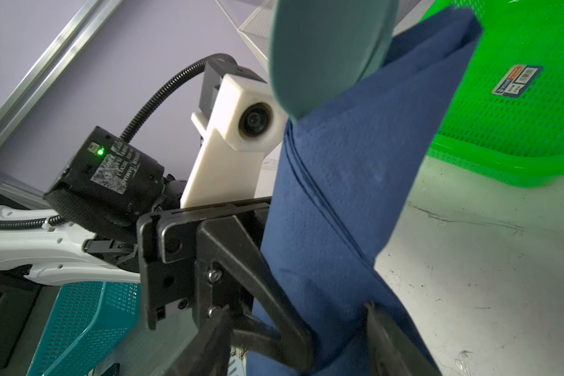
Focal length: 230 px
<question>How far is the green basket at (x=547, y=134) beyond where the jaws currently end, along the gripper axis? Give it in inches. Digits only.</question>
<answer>8.4</answer>
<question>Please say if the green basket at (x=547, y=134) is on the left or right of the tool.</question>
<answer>right</answer>
